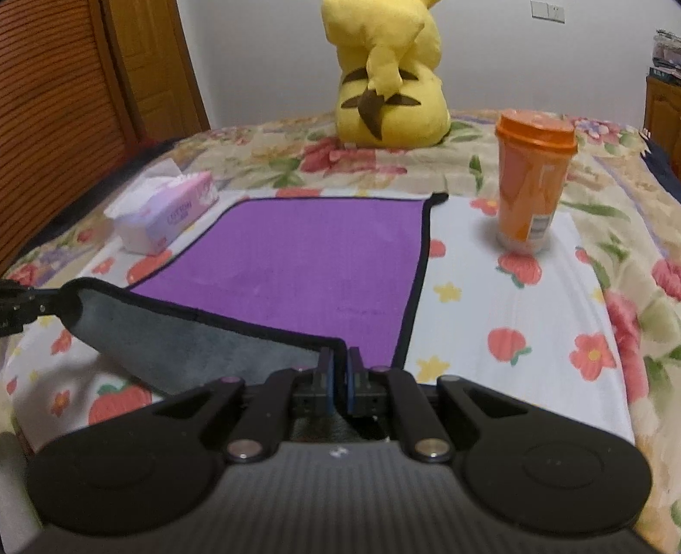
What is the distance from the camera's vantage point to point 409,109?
534mm

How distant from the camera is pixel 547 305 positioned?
0.778 feet

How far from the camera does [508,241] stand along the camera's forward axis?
297 mm

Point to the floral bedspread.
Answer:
(630,284)

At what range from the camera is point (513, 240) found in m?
0.289

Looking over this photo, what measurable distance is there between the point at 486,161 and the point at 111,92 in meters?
1.046

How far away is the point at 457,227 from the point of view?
34.3cm

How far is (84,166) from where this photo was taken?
656 mm

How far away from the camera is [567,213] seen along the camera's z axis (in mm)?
339

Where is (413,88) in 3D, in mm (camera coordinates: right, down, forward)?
(141, -363, 529)

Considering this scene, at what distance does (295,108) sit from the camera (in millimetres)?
1599

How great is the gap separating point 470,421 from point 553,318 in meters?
0.223

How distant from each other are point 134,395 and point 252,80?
1826 mm

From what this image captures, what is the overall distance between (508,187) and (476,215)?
91 millimetres

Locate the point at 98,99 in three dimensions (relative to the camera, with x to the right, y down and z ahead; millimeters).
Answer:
(-726, -533, 637)

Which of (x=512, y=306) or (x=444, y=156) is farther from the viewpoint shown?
(x=444, y=156)

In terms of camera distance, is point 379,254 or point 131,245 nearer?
point 379,254

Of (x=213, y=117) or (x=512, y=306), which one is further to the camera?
(x=213, y=117)
